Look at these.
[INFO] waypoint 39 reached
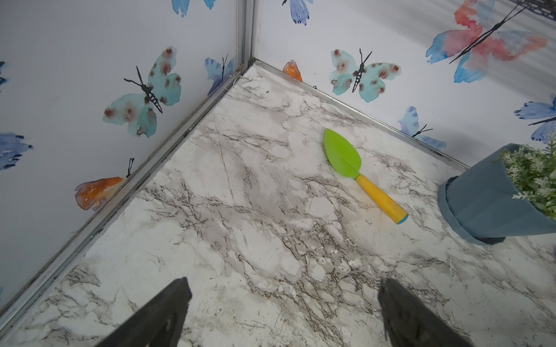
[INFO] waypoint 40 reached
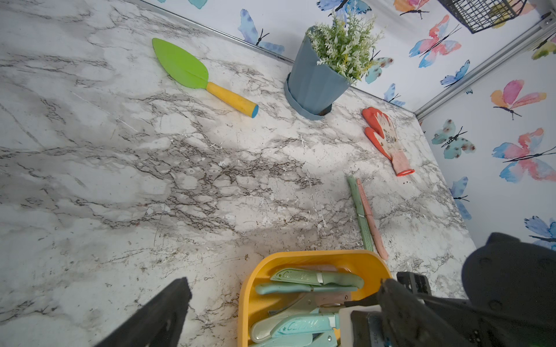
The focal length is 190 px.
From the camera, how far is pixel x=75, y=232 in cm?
21.7
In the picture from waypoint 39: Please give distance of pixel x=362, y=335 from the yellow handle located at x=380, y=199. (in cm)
19.7
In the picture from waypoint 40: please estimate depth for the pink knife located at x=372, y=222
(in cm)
42.1
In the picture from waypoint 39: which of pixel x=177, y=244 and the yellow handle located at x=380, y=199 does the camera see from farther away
yellow handle located at x=380, y=199
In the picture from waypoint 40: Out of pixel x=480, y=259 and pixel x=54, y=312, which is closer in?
pixel x=480, y=259
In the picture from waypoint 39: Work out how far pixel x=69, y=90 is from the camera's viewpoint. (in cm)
21.9
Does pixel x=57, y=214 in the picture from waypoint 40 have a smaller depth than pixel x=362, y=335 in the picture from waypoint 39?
Yep
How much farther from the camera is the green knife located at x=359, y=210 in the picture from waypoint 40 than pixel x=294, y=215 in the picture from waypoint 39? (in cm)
9.5
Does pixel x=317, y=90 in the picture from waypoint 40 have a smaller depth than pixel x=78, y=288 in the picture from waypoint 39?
Nope
